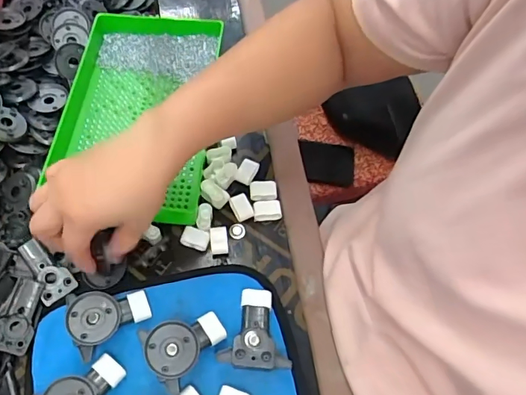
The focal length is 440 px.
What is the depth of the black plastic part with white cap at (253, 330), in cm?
36.2
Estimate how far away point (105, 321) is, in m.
0.357
